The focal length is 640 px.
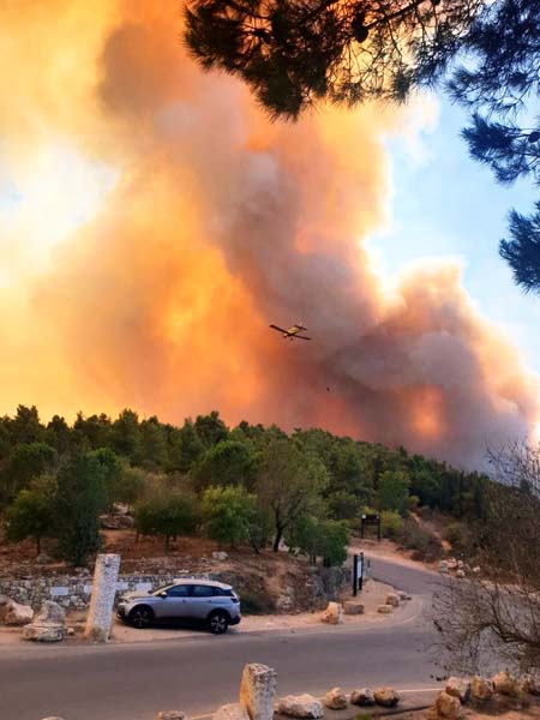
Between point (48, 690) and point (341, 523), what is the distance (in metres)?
26.6

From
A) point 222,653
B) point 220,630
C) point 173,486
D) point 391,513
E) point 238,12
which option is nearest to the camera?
point 238,12

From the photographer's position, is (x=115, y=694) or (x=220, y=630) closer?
(x=115, y=694)

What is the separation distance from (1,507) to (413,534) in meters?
33.1

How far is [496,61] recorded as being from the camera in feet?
33.4

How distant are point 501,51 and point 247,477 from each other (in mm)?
32351

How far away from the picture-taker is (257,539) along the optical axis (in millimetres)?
32469

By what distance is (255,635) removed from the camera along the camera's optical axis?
18.7m

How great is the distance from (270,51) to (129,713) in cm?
1002

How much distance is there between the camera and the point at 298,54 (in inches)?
368

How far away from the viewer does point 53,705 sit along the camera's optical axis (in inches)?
386

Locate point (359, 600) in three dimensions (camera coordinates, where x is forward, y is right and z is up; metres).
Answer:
(29.72, 4.13, -11.12)

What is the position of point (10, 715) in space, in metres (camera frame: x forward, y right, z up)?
(9.16, -3.70, -5.06)

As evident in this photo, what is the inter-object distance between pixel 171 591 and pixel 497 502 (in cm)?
1137

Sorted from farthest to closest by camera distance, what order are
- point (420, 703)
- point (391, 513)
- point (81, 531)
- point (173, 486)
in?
point (391, 513)
point (173, 486)
point (81, 531)
point (420, 703)

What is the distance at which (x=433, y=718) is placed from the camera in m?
10.3

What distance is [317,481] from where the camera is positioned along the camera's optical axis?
36000 millimetres

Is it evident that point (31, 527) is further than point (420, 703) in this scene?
Yes

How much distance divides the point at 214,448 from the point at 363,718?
3125cm

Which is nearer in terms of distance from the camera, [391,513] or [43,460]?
[43,460]

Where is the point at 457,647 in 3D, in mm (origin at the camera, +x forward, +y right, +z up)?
(10023, 2926, -4479)

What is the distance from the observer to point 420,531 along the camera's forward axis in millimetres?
56594

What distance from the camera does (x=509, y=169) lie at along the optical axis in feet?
36.1
